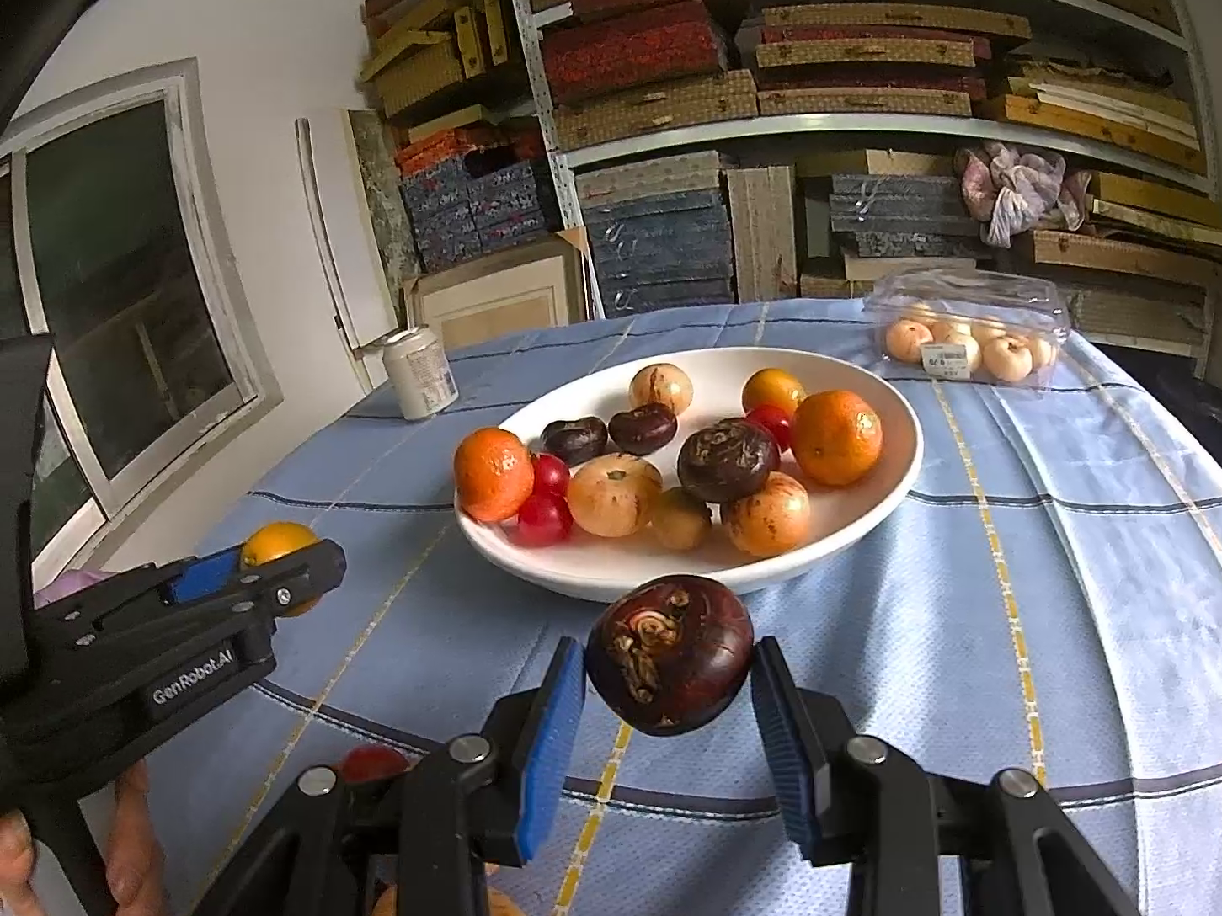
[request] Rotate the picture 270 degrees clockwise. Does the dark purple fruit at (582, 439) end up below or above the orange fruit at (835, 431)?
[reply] Below.
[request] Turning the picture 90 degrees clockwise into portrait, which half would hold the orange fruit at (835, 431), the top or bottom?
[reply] Bottom.
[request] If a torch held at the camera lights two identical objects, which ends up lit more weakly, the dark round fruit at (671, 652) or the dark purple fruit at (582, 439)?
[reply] The dark purple fruit.
